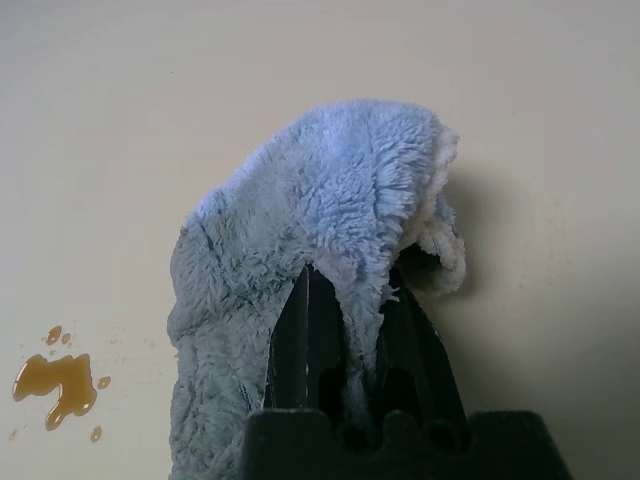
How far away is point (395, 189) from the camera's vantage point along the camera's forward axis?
0.099 meters

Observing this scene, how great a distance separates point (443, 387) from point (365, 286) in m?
0.029

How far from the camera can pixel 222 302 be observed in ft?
0.388

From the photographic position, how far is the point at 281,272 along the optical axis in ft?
0.369

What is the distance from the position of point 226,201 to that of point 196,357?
48 millimetres

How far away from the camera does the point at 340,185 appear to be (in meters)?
0.103

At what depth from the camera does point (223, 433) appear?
4.18 inches

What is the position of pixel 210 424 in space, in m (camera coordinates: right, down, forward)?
(-0.029, 0.051, 0.108)

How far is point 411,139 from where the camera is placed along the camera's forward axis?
0.101 metres

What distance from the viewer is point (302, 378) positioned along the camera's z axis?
2.97 inches

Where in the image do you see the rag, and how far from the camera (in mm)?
[340, 190], 102 mm

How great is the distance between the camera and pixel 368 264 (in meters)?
0.096

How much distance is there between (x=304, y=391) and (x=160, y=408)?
0.350 ft

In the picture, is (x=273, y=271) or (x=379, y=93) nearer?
(x=273, y=271)

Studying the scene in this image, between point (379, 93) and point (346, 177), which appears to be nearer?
point (346, 177)

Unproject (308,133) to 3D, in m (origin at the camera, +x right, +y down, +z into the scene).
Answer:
(-0.002, -0.031, 0.116)
